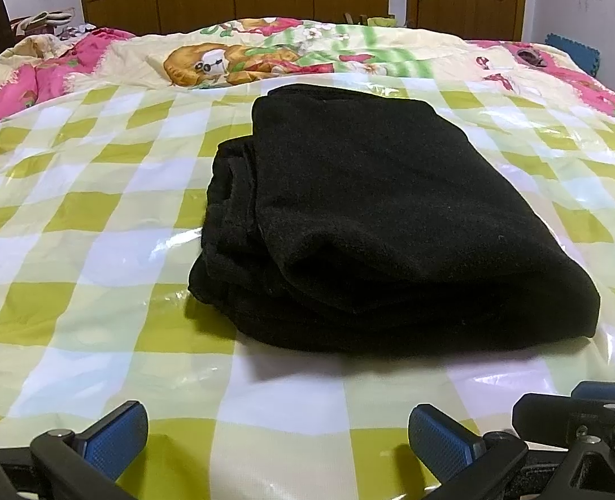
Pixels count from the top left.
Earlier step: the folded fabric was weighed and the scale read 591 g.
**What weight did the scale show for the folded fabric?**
The scale showed 591 g.

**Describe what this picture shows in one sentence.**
A folded black piece of fabric lies on a shiny green-and-white checked sheet, with a colourful printed quilt behind it and open gripper fingers at the bottom edge.

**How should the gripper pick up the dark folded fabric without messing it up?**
Grip all the folded layers together along one edge and lift slowly so that it doesn't come unfolded.

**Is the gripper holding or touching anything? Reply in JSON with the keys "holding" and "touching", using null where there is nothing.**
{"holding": null, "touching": null}

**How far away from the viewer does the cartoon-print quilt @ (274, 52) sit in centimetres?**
75.8 centimeters.

